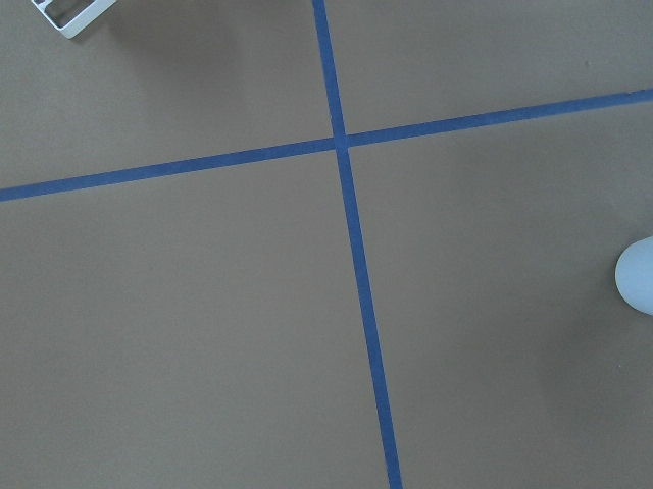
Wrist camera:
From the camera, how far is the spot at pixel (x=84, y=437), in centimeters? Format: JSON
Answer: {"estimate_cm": 36.9}
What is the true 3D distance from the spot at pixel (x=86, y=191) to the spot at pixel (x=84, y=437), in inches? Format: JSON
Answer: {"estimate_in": 7.6}
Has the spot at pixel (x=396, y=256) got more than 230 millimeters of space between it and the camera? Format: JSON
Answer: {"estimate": true}
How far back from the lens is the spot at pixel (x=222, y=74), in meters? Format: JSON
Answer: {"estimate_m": 0.381}
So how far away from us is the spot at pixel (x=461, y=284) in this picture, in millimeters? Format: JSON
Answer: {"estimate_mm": 372}
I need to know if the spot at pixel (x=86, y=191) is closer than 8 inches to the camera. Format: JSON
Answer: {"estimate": false}
